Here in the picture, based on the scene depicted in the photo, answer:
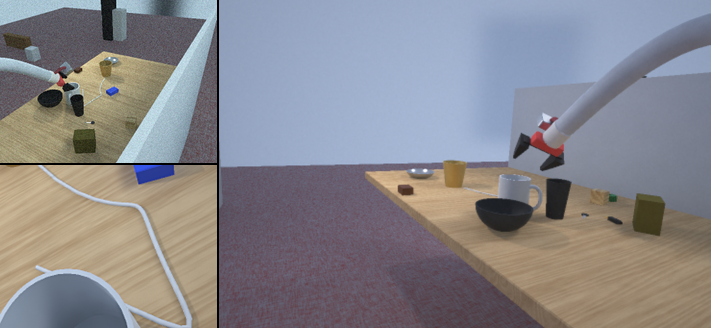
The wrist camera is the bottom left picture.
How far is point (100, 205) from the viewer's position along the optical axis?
0.309 metres

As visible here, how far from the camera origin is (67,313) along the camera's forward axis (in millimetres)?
217

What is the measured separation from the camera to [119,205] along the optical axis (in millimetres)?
299

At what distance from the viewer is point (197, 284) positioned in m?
0.241

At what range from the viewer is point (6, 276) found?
11.56 inches
